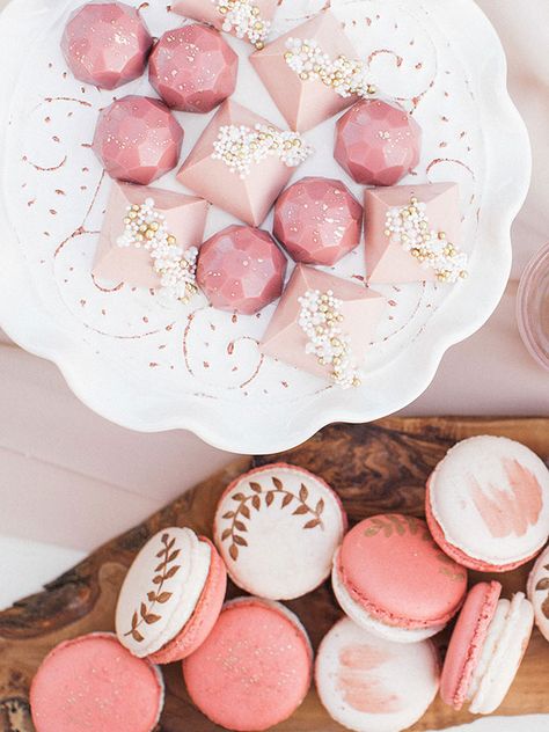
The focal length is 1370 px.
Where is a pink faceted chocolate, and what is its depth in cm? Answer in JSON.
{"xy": [138, 139], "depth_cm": 41.4}
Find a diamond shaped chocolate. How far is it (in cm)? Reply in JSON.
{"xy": [242, 162], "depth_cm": 41.6}
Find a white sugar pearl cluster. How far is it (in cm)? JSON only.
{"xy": [161, 249], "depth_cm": 41.8}
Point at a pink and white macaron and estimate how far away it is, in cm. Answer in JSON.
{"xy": [279, 531], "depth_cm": 47.8}
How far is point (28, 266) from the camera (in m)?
0.434
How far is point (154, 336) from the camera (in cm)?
43.5
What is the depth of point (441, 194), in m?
0.420
